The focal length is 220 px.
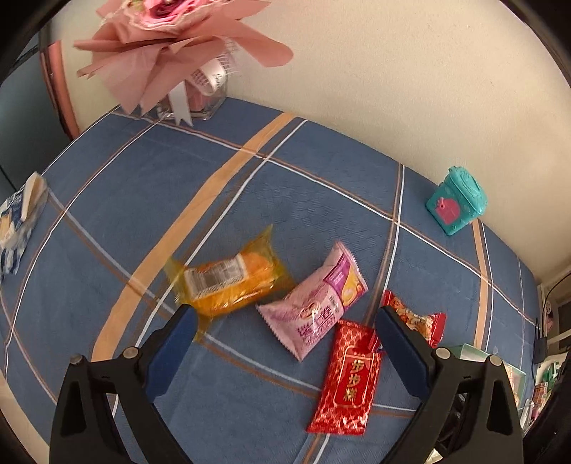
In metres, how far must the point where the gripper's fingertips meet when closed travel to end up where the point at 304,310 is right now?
0.042

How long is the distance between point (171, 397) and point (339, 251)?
0.209 meters

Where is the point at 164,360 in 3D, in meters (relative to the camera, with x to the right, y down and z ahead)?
(-0.047, 0.045, 0.067)

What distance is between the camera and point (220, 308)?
0.524 ft

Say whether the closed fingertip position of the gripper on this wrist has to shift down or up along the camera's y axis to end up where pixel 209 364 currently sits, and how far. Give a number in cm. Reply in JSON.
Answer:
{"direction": "down", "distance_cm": 7.2}

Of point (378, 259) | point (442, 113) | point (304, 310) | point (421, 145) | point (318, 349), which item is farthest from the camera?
point (421, 145)

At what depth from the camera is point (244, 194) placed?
255mm

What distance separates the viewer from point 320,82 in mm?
327

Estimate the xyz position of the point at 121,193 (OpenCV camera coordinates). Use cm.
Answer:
(-21.9, -7.0, 23.0)

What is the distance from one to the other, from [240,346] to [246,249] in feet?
0.288

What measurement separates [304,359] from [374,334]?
0.070m

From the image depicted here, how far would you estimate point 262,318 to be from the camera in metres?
0.195

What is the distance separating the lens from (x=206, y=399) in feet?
0.492

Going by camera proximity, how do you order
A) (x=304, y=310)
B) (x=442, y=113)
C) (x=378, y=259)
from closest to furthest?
1. (x=304, y=310)
2. (x=378, y=259)
3. (x=442, y=113)

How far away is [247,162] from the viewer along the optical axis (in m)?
0.283

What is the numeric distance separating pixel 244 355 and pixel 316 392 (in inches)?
2.97

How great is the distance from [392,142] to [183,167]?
376 millimetres

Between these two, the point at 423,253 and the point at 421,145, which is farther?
the point at 421,145

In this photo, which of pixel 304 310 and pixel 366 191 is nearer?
pixel 304 310

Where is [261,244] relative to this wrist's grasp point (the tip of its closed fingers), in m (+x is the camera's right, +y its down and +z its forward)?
(-0.019, -0.035, 0.050)

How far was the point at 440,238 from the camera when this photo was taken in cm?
28.2

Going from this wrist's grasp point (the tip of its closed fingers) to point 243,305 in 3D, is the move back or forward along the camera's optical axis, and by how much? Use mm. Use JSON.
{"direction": "forward", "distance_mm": 52}

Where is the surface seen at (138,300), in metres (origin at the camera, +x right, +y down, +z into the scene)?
(-0.145, 0.055, 0.177)

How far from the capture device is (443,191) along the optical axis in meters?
0.268

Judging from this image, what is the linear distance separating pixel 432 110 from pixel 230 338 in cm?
46.7

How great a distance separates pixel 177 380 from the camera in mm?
153

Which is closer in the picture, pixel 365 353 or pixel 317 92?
pixel 365 353
